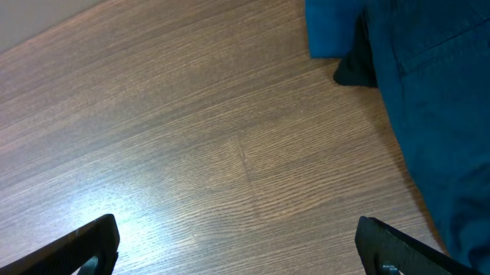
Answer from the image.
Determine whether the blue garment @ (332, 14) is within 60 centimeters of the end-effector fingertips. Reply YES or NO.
YES.
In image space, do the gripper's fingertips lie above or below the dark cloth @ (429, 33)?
Below.
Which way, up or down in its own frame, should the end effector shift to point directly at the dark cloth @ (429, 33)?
Up.
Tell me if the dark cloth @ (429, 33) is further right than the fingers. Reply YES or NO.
YES.
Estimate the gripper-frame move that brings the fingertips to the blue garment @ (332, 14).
Right by 10.0 centimeters / up by 8.1 centimeters / forward by 24.1 centimeters.
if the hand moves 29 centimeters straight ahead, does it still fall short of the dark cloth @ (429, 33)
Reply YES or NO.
NO.
